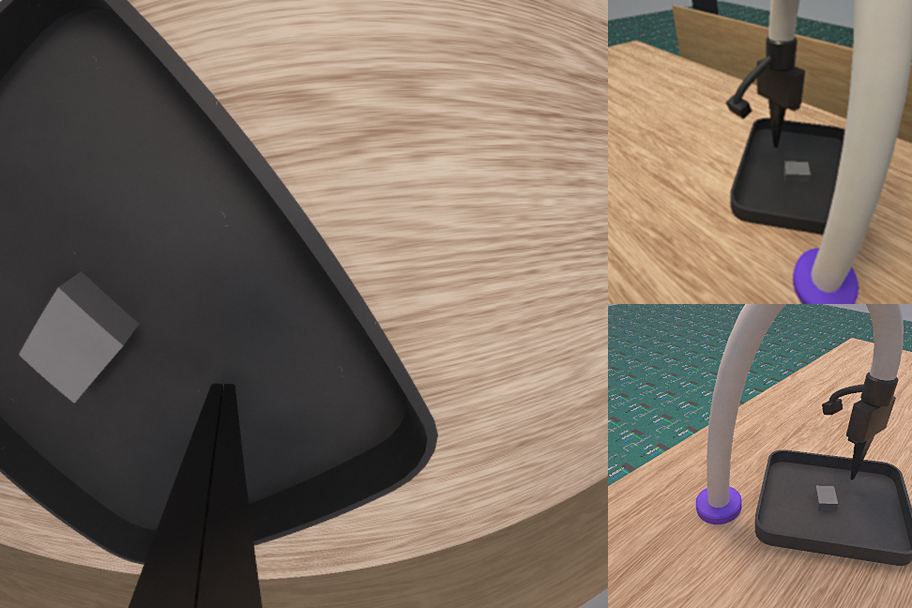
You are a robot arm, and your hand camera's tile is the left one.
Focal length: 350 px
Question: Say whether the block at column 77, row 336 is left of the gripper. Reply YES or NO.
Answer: YES

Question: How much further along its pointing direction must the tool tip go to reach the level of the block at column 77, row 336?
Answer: 0.7 cm

